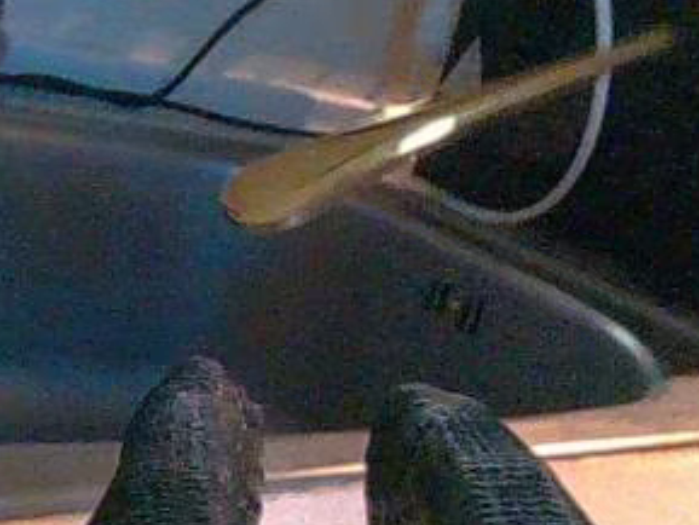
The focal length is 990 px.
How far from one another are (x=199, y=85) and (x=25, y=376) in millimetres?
247

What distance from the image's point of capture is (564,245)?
2.026ft

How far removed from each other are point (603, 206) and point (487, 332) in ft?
0.368

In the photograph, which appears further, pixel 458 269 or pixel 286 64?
pixel 286 64

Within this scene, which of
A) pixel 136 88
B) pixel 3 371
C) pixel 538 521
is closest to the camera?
pixel 538 521

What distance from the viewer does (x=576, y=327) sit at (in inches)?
20.22

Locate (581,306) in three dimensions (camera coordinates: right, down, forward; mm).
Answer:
(118, 24, 524)

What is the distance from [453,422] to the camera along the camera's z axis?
8.8cm

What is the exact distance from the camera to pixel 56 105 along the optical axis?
1.993 feet

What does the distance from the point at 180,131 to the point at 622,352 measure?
316 millimetres

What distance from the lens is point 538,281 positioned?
0.549 m

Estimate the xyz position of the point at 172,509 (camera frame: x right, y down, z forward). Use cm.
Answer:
(-1.3, 1.9, 7.2)

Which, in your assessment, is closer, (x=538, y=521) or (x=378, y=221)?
(x=538, y=521)

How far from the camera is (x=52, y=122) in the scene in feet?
1.876

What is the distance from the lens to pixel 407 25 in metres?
0.802

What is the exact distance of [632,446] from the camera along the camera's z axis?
1.092 ft

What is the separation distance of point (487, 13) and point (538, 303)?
22.3 cm

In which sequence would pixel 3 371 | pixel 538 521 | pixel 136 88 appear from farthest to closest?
pixel 136 88 → pixel 3 371 → pixel 538 521

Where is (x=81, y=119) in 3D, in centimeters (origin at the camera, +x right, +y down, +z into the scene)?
(-16.7, -8.7, 59.7)

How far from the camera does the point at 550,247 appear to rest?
0.613m

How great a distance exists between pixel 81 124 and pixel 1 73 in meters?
0.075

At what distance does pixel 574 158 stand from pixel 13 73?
351 mm
